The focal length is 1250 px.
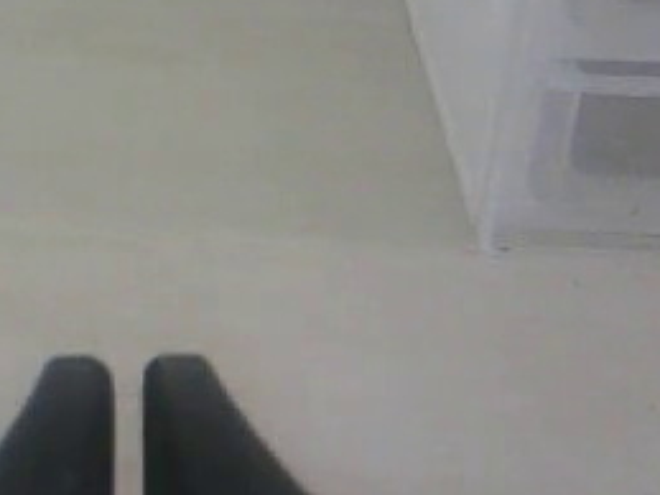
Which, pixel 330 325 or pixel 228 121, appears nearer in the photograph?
pixel 330 325

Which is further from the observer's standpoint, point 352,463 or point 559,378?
point 559,378

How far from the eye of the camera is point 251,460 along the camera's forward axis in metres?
0.096

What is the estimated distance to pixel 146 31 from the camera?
2.039ft

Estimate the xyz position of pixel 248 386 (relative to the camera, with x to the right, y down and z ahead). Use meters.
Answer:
(-0.026, 0.045, 0.410)

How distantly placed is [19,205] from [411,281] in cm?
15.4

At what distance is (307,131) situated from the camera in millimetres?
553

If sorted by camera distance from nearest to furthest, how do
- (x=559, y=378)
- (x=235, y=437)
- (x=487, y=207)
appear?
1. (x=235, y=437)
2. (x=559, y=378)
3. (x=487, y=207)

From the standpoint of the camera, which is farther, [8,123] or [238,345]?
[8,123]

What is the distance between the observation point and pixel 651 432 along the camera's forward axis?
41.4 centimetres

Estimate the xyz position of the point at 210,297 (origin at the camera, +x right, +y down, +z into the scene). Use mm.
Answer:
(-42, 18, 446)

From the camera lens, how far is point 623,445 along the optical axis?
1.338ft

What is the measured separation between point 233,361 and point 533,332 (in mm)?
105

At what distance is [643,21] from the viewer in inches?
17.65

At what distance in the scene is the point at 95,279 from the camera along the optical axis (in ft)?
1.471

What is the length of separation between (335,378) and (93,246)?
11.0cm

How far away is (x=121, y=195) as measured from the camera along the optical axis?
49.6cm

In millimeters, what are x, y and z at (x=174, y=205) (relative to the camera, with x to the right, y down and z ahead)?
(-61, -16, 493)

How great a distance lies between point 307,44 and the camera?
62.5 centimetres

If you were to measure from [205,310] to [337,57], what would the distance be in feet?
0.702

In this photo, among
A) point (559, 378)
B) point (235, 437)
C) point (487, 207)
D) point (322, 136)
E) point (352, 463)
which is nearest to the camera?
point (235, 437)

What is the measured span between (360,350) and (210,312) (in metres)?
0.053

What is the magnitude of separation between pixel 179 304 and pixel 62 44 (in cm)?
21.6
